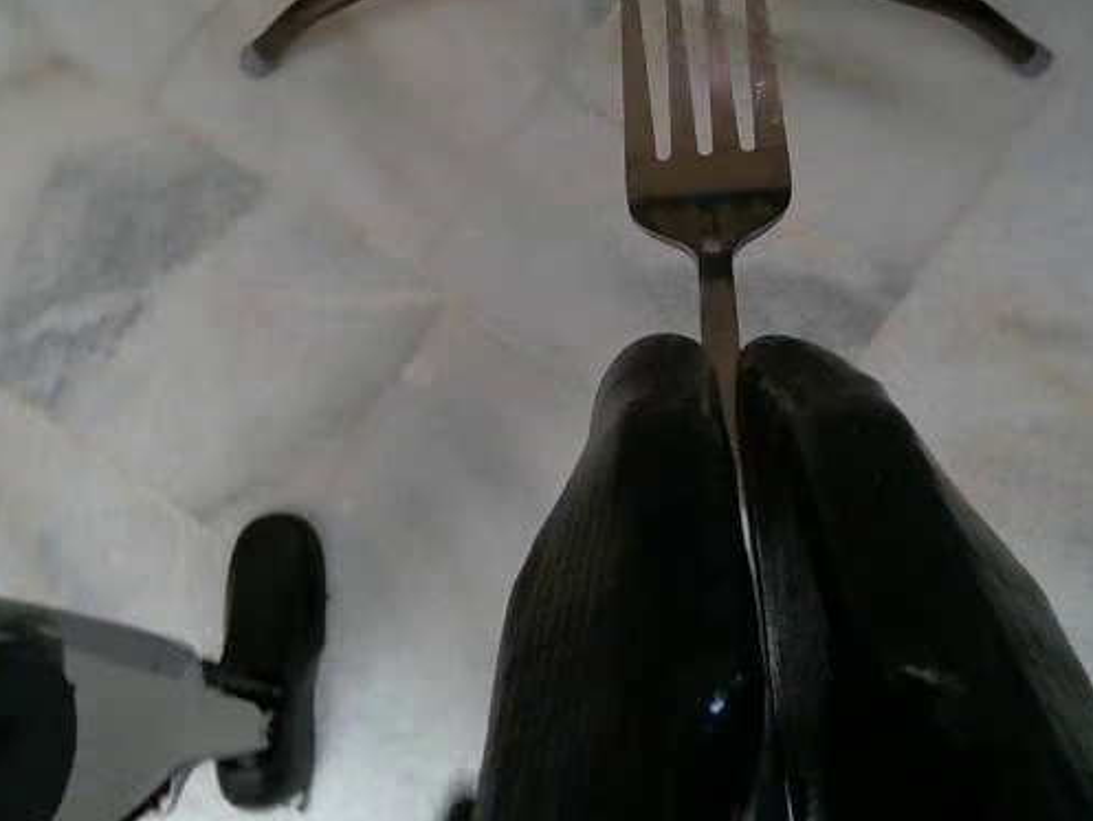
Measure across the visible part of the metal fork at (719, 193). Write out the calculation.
Real size ≈ 2.2 cm
Edge pixels: (630, 199), (790, 190)
Size in pixels = √((790 − 630)² + (199 − 190)²) = 160 px
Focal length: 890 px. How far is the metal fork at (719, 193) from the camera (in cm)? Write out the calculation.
Depth = focal length × real size ÷ size in pixels = 890 × 2.2 ÷ 160 = 12.2 cm
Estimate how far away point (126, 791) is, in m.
0.387
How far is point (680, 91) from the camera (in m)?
0.128
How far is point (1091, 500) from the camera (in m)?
0.632
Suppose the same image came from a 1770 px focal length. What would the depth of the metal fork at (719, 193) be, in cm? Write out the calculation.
Depth = focal length × real size ÷ size in pixels = 1770 × 2.2 ÷ 160 = 24.3 cm
